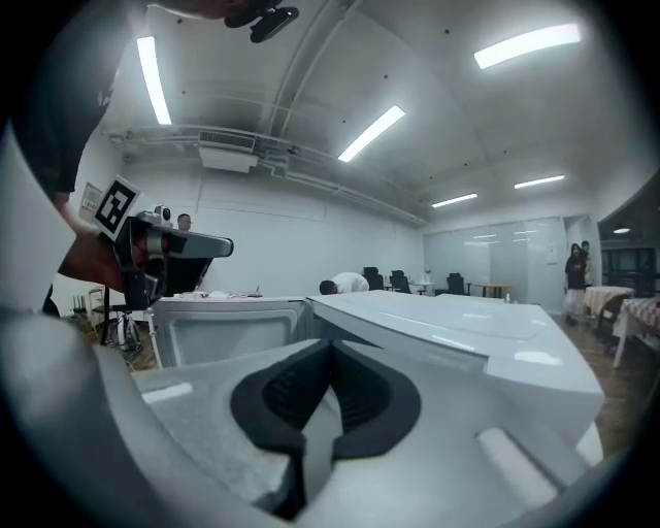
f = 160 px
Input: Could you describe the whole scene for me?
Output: This is a wide fisheye view of a bright indoor room with white walls, glowing ceiling lights and a large white surface in front of the camera. A black and grey gripper fills the bottom of the view, and another device with a black-and-white square marker is held up on the left. Several people are around the room, along with dark office chairs and some tables in the background.
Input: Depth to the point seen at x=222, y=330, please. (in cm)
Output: 28 cm
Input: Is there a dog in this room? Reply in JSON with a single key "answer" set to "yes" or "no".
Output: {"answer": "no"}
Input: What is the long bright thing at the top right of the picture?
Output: A ceiling light
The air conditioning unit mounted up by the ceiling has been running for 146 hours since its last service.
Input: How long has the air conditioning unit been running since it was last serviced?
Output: 146 hours
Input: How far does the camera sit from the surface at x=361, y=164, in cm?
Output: 366 cm
